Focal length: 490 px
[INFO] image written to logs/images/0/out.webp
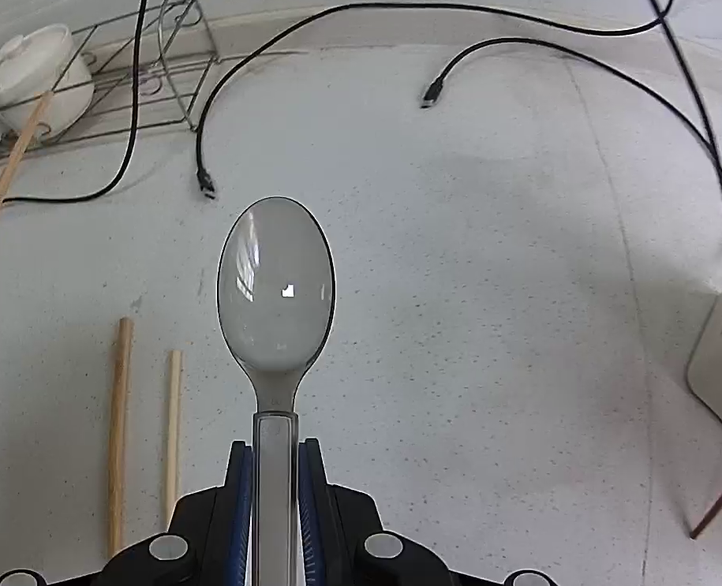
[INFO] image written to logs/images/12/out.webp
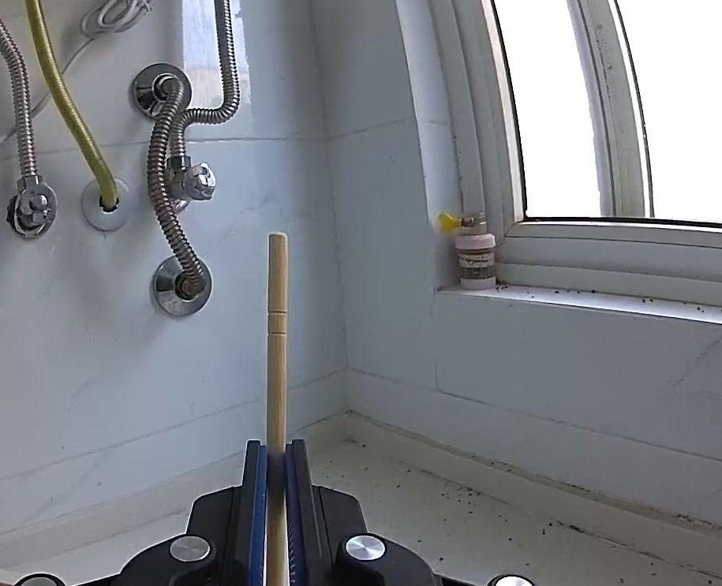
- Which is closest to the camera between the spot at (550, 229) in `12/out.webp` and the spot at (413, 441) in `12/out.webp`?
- The spot at (550, 229) in `12/out.webp`
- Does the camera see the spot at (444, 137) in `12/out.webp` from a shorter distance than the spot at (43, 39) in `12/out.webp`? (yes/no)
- No
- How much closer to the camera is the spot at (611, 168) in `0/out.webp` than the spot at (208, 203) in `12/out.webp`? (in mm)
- 202 millimetres
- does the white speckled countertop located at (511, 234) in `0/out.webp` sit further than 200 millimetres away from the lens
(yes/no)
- Yes
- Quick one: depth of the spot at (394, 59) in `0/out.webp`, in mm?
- 360 millimetres
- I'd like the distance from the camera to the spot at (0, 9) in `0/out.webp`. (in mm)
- 310 millimetres
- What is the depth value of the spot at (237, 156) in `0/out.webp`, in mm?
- 322 millimetres
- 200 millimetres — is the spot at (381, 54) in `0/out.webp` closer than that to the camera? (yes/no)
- No
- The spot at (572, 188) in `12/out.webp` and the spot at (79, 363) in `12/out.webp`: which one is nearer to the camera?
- The spot at (79, 363) in `12/out.webp`
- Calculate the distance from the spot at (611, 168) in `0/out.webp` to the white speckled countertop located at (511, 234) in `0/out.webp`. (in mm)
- 101 millimetres
